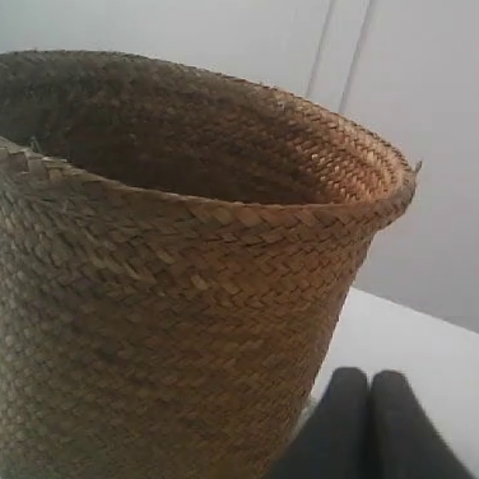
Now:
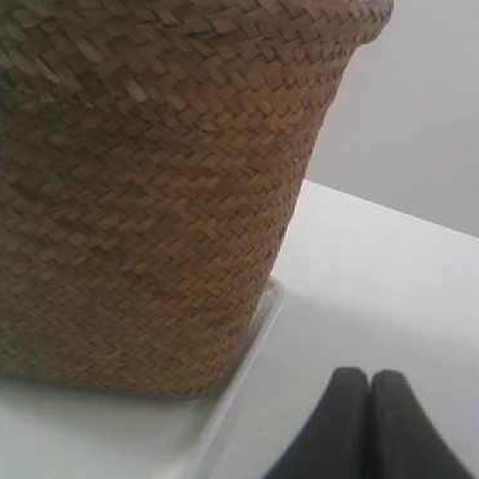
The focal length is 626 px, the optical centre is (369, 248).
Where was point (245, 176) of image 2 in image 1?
[284, 336]
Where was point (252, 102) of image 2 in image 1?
[293, 282]
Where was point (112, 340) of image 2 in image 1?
[166, 474]
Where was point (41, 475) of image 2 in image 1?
out of view
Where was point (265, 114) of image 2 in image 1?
[303, 288]
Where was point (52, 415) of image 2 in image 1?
out of view
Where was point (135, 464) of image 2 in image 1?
out of view
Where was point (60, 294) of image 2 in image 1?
[125, 436]
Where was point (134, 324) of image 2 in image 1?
[185, 460]
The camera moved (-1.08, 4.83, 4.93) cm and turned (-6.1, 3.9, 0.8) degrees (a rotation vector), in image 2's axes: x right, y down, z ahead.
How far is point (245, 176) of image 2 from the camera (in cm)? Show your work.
In image 1: (284, 336)
Lens distortion: small
Corrected for the turn = (284, 336) rotated by (6.1, -3.9, -0.8) degrees = (242, 271)
Parallax in y = 271 - 176 = 95 px
Pixels from centre = 271 - 248 = 23 px
Depth = (focal length * move down - pixels from centre * move ahead) / parallax = (626 * 4.83 - 23 * 4.93) / 95 = (3023.58 - 113.39) / 95 = 2910.19 / 95 = 30.6 cm
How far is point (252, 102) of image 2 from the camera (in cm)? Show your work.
In image 1: (293, 282)
Lens distortion: small
Corrected for the turn = (293, 282) rotated by (6.1, -3.9, -0.8) degrees = (249, 217)
Parallax in y = 217 - 102 = 115 px
Pixels from centre = 217 - 248 = -31 px
Depth = (focal length * move down - pixels from centre * move ahead) / parallax = (626 * 4.83 - (-31) * 4.93) / 115 = (3023.58 - (-152.83)) / 115 = 3176.41 / 115 = 27.6 cm
